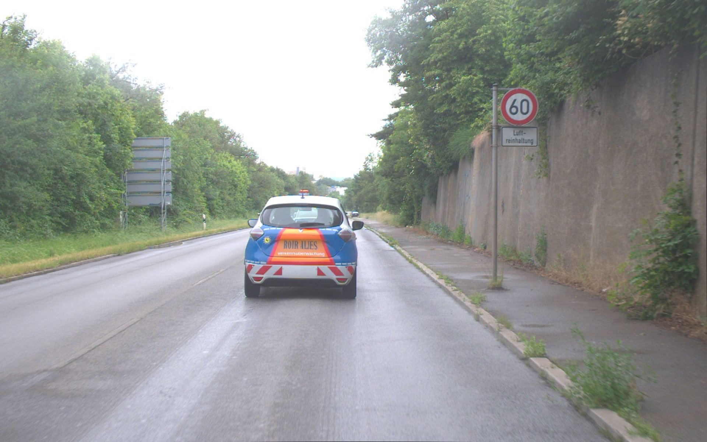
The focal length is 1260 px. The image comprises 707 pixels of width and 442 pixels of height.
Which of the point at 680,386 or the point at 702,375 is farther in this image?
the point at 702,375

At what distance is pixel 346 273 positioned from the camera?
17991 millimetres

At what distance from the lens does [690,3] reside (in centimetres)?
1276

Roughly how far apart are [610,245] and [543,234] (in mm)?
6766

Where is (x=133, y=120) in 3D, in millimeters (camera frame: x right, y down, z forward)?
(-10243, -4489, 59396)

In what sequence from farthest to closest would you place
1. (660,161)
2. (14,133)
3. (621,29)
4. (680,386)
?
1. (14,133)
2. (621,29)
3. (660,161)
4. (680,386)

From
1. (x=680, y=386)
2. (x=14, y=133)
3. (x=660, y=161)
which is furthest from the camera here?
(x=14, y=133)

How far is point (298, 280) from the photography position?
59.0 feet

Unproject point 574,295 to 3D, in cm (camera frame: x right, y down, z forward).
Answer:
(323, 114, 1826)

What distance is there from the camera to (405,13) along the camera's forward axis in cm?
4582

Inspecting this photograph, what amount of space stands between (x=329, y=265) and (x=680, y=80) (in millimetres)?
5468

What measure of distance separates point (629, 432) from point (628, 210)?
35.1 feet

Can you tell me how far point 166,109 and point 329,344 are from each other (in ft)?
202

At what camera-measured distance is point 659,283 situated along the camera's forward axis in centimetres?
1447

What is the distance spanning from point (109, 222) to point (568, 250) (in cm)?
3471

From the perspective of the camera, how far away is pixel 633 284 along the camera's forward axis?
17077mm

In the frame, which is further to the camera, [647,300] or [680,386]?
[647,300]

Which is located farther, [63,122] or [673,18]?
[63,122]

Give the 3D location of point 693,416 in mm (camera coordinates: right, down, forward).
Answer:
(2288, 1323, 8433)

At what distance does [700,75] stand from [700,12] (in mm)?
2445

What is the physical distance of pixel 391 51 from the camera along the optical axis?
1928 inches

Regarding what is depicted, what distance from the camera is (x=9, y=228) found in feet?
132

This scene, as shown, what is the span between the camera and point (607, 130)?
66.8 feet
